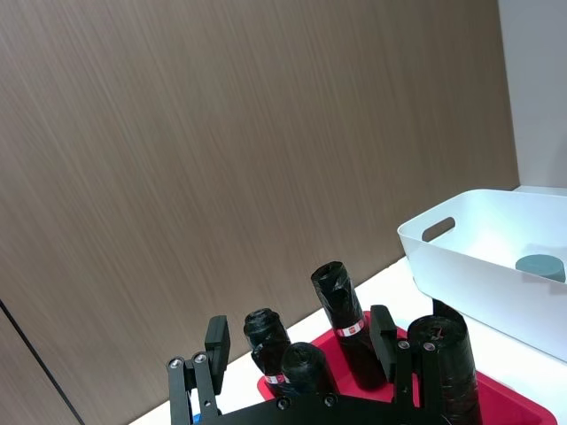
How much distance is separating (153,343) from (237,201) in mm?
244

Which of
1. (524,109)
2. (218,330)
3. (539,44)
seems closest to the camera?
(218,330)

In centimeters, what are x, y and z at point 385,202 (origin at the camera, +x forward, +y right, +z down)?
(66.8, 19.3, -1.1)

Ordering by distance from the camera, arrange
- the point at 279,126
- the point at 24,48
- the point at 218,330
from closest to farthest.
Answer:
the point at 218,330
the point at 24,48
the point at 279,126

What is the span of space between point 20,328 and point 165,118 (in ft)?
1.07

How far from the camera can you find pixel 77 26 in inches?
16.77

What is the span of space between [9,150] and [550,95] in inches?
36.53

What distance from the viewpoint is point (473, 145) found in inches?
29.50

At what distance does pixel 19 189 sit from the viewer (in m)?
0.42

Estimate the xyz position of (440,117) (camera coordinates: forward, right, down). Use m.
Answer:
(0.699, 0.313, -0.183)

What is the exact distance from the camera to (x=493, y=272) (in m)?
0.41

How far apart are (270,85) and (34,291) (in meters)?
0.43

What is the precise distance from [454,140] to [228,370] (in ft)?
2.04

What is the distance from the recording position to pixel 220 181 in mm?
525

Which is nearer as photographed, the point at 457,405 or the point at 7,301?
the point at 457,405

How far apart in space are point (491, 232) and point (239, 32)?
538 millimetres

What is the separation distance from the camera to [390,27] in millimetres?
620

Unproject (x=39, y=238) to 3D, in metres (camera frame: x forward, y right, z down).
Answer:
(0.434, -0.309, 0.039)

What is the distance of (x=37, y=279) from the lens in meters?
0.44

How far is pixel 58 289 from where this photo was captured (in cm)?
44.9

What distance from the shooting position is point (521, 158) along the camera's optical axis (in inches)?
31.63

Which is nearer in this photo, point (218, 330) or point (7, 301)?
point (218, 330)

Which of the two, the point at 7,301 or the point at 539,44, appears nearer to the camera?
the point at 7,301
